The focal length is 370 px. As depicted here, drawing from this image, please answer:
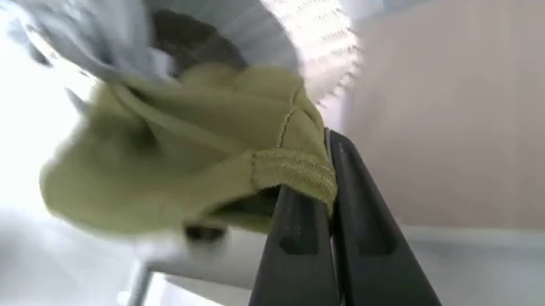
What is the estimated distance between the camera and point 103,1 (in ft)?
1.417

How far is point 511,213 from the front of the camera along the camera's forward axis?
0.838 metres

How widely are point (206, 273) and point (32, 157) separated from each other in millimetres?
486

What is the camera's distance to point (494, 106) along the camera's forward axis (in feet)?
3.070

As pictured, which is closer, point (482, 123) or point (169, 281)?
point (169, 281)

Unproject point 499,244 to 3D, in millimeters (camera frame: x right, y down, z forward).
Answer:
(551, 223, 846)

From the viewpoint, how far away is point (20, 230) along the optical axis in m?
0.744

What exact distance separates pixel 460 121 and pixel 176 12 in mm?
794

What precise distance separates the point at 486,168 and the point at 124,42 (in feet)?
2.890

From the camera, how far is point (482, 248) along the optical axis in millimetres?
883

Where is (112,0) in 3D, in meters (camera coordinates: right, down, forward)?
(-0.194, -0.186, 0.447)

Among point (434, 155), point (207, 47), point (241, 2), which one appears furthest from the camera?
point (434, 155)

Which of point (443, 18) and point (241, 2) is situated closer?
point (241, 2)

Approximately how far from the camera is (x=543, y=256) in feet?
2.535

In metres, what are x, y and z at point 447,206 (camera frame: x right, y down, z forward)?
(0.477, 0.145, 0.962)

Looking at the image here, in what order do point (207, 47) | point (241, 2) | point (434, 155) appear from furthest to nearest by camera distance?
point (434, 155), point (207, 47), point (241, 2)

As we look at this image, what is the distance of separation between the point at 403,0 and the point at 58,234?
144.8cm

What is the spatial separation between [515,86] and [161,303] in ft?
3.309

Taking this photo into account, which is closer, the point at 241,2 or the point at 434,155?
the point at 241,2

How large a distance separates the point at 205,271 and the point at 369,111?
74.5 cm

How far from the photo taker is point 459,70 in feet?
3.419

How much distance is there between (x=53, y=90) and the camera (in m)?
0.800

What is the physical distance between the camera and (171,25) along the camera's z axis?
32.86 inches
